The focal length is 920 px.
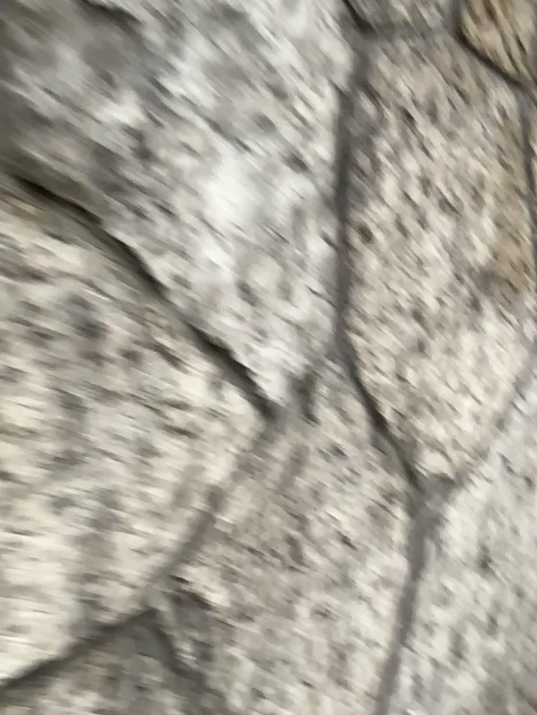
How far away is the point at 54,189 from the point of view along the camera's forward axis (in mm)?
685

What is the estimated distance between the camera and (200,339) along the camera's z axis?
32.6 inches

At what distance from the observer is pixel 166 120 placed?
76 centimetres

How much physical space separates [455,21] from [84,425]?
2.24ft

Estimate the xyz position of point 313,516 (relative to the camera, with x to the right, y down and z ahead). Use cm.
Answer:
(5, 17, 102)

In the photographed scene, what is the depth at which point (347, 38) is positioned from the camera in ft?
3.06

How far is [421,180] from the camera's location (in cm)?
108

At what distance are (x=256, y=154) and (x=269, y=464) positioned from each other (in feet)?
1.02

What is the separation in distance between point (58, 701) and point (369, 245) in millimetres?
553

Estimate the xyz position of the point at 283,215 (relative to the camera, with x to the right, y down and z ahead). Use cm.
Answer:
(1, -14, 90)

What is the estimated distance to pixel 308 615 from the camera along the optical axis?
104cm

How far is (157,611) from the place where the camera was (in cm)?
86

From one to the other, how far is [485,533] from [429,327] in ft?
1.23

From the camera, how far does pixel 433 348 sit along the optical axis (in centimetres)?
115

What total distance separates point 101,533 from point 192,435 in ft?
0.40

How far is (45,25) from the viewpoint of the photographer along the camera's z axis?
0.66m

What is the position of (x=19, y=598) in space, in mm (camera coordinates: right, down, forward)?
(-194, 188, 736)

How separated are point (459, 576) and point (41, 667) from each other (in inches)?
28.3
